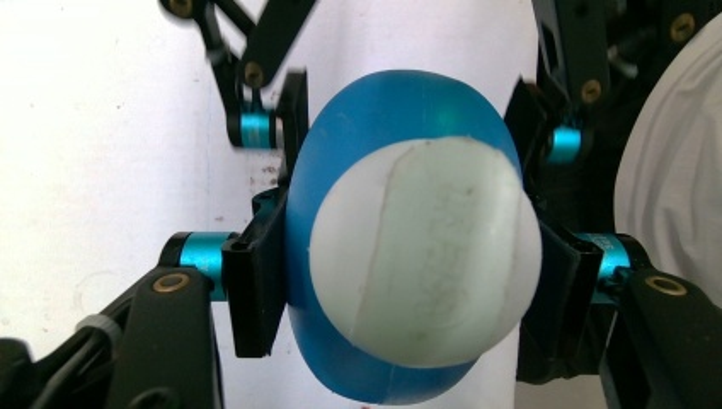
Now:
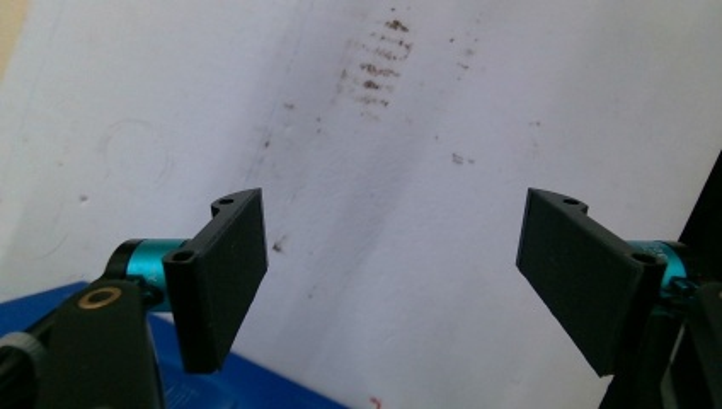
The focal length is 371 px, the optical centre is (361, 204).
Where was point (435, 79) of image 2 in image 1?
hidden
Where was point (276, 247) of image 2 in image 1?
hidden
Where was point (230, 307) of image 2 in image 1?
on the gripper
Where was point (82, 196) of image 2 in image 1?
hidden
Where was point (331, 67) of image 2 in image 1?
[240, 179]
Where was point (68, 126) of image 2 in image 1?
[40, 297]
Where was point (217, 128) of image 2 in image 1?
hidden
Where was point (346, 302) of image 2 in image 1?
hidden
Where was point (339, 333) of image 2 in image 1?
hidden
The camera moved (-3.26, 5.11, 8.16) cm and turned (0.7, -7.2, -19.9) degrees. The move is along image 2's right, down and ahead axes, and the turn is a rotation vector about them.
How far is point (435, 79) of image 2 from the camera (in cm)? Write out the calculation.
Same point in image 1: hidden, so can't triangulate
Estimated depth ≈ 26.1 cm
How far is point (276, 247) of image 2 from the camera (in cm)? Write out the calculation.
Same point in image 1: hidden, so can't triangulate
Estimated depth ≈ 27.1 cm
